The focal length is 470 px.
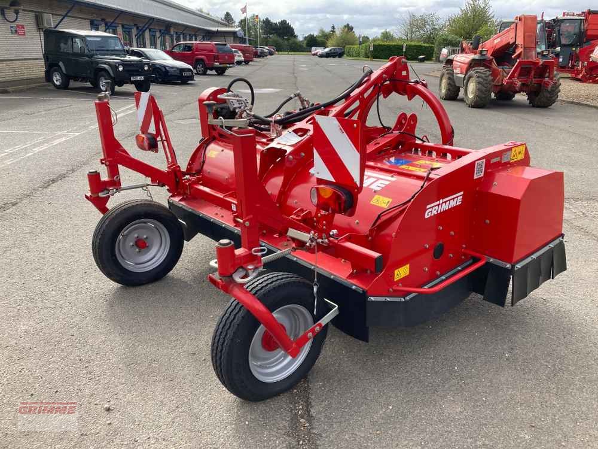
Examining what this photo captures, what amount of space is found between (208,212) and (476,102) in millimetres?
10834

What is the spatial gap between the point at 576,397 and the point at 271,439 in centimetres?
167

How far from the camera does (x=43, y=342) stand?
3.04 metres

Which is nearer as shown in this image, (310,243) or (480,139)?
(310,243)

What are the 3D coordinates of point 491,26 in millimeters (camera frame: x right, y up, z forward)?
(15918, 16312, 38906)

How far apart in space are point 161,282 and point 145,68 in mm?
12887

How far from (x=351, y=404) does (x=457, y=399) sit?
0.58 m

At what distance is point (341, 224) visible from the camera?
310 centimetres

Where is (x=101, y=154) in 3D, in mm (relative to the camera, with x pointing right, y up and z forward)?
(-3335, 1186, 7953)

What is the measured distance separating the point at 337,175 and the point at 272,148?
1294 mm

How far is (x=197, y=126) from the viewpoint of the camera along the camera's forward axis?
34.3ft

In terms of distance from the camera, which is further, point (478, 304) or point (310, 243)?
point (478, 304)

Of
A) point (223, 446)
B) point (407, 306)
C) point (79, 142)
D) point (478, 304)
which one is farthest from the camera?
point (79, 142)

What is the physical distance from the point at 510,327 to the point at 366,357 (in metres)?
1.08

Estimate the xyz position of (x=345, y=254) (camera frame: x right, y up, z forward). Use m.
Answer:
(0.26, -0.17, 2.67)

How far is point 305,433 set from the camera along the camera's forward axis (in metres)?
2.34

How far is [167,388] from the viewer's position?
2639 mm

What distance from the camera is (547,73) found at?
12.2 metres

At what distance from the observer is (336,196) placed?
2404 millimetres

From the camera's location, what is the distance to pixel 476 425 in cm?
238

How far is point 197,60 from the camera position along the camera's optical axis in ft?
80.5

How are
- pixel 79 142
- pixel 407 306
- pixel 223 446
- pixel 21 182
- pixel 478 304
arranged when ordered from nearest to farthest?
pixel 223 446 → pixel 407 306 → pixel 478 304 → pixel 21 182 → pixel 79 142

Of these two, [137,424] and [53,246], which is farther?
[53,246]
